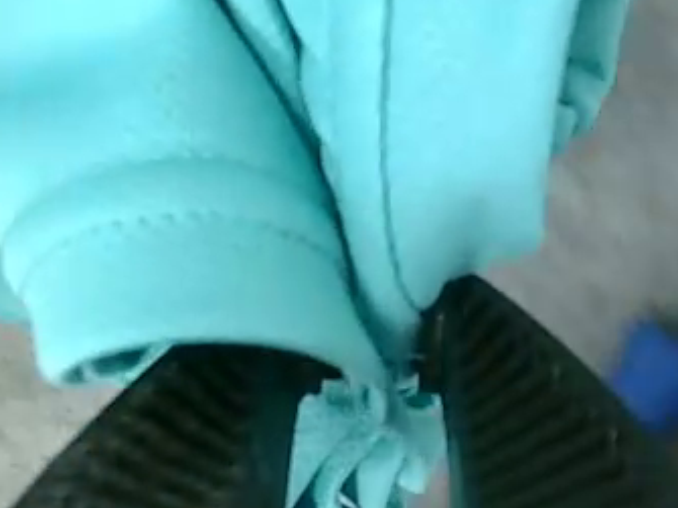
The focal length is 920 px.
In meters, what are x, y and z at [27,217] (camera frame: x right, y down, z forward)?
(-0.044, -0.005, 0.134)

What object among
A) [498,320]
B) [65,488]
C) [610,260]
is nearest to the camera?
[65,488]

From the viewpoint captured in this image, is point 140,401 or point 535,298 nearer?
point 140,401

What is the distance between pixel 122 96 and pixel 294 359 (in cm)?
4.6

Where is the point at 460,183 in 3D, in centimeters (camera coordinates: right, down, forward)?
(1.8, -1.0, 13.4)

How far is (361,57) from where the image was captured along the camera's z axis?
0.407 ft

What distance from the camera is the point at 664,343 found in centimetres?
27.2

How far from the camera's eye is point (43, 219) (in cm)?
13.2

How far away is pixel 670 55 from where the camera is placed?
9.92 inches

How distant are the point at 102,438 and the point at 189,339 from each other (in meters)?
0.02

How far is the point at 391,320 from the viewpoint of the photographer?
0.14 meters

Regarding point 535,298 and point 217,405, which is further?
point 535,298

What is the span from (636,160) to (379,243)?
154 mm

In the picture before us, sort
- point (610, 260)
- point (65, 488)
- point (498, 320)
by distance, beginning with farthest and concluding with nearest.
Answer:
point (610, 260) > point (498, 320) > point (65, 488)

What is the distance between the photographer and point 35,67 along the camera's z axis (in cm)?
13.7

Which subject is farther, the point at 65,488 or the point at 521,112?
the point at 521,112

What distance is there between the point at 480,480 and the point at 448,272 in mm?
50

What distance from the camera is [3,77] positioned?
0.455 feet

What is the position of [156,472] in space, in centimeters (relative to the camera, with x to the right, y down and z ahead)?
(-1.8, 2.2, 9.5)

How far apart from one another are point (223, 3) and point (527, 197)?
0.183 ft

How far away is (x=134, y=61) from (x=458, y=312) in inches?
2.32

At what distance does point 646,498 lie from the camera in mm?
87

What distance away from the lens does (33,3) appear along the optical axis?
0.446ft
